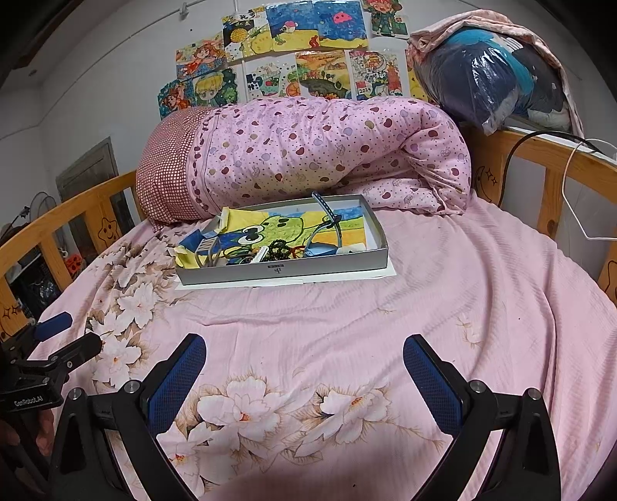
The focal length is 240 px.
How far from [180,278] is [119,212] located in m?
1.582

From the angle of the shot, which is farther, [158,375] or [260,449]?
[260,449]

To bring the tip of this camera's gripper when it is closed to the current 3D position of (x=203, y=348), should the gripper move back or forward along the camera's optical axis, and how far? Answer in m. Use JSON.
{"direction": "back", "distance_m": 0.025}

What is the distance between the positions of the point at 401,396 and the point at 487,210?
44.0cm

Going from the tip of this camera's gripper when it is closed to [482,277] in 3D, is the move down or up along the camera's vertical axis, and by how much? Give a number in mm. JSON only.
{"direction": "up", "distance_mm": 25}

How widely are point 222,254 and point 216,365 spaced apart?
261 millimetres

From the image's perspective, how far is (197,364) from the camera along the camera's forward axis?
97 millimetres

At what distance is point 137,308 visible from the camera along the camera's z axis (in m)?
0.326

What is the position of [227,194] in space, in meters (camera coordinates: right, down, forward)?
(-0.189, -0.184, 0.542)

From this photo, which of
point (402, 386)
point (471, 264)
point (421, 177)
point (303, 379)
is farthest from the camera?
point (421, 177)

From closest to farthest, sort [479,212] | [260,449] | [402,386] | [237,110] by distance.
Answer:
[260,449] < [402,386] < [479,212] < [237,110]

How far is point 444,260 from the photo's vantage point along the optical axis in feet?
1.006

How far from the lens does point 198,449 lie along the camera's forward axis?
0.145 metres

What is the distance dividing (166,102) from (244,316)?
4.570 feet

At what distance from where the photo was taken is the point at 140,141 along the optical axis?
3.442 ft

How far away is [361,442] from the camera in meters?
0.144

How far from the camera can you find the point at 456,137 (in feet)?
1.208

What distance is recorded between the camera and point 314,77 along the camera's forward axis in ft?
2.970

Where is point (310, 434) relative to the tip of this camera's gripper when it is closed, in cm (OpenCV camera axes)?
(0.4, 9.7, 2.8)

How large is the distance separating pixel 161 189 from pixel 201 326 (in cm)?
47.6

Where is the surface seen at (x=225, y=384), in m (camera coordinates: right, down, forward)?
(-0.080, 0.117, 0.209)

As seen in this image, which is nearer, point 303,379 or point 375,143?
point 303,379

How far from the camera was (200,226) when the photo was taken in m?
0.579

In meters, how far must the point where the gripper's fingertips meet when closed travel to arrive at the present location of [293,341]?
0.126

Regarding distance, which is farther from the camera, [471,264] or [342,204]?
[342,204]

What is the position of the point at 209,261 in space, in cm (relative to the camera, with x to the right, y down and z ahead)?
(-16.2, -1.3, 38.3)

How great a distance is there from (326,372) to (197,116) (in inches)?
30.92
